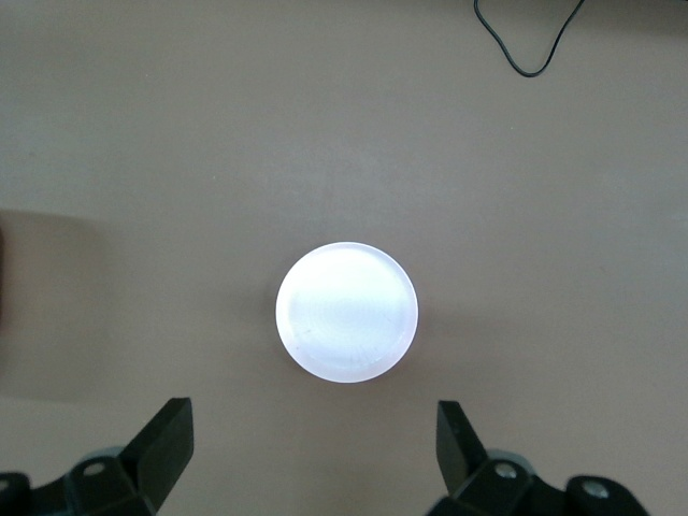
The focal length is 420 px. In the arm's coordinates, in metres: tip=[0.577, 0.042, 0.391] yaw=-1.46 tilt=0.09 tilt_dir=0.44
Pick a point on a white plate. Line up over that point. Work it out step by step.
White plate: at (347, 303)
Spot straight below the gripper: (344, 296)
Error right in the picture ≈ 0.004 m
Error up in the picture ≈ -0.010 m
Picture right, in the arm's axes = (cos(yaw), sin(yaw)) = (cos(-1.46), sin(-1.46)) = (0.111, -0.994)
Picture up, in the arm's axes = (-sin(yaw), cos(yaw)) = (0.994, 0.111)
Move = error right × picture right + error up × picture up = 0.004 × (0.111, -0.994) + (-0.010) × (0.994, 0.111) = (-0.009, -0.005) m
New position = tip + move = (0.577, 0.042) + (-0.009, -0.005) = (0.568, 0.037) m
Distance to move = √((-0.009)² + (-0.005)²) = 0.010 m
Already lined up (within 0.02 m)? 0.010 < 0.02, so yes
